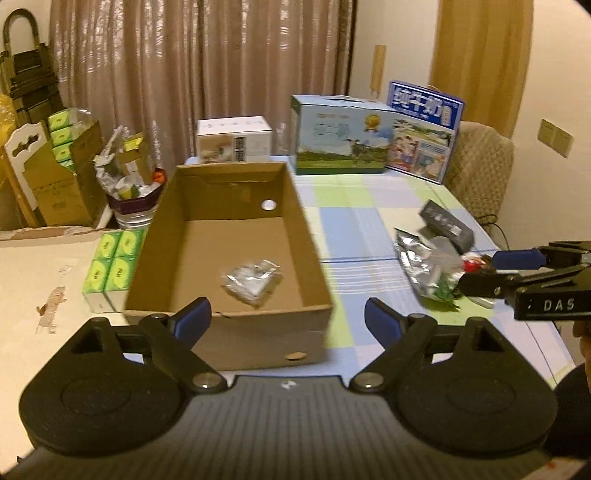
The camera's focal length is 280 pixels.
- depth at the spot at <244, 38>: 120 centimeters
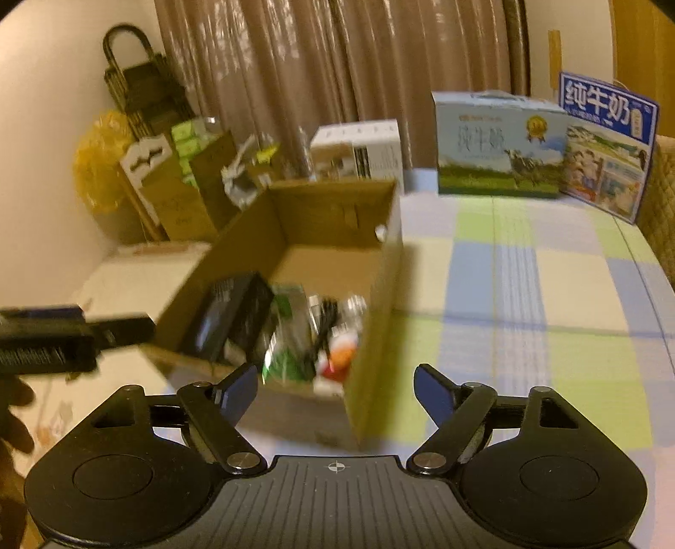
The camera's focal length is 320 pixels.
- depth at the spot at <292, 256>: 55 centimeters
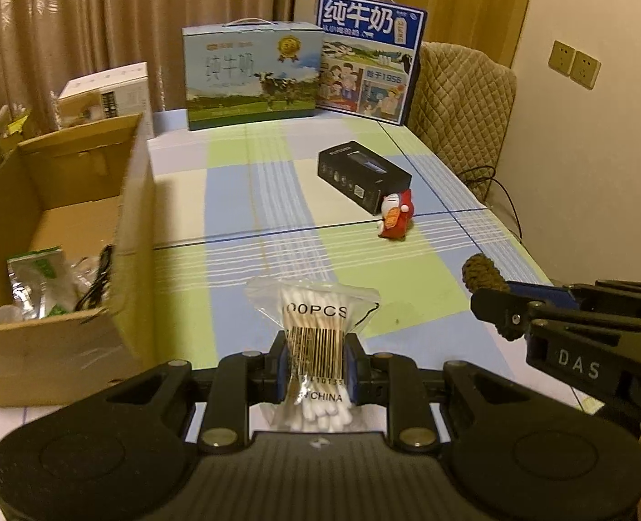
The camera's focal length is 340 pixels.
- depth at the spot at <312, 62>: 60 centimeters
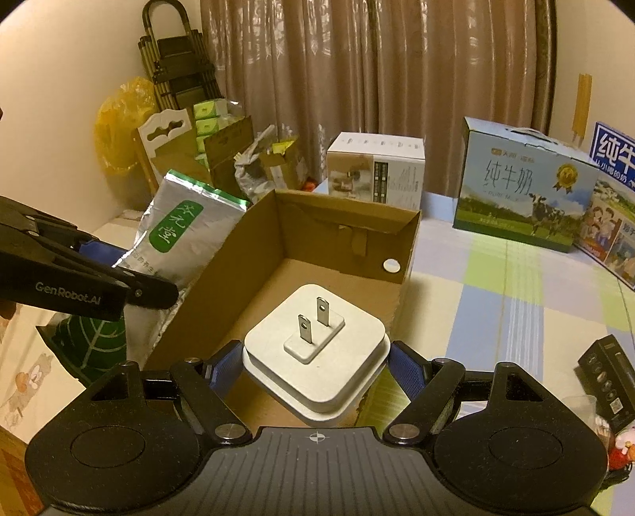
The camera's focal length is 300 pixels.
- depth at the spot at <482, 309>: 38 centimeters
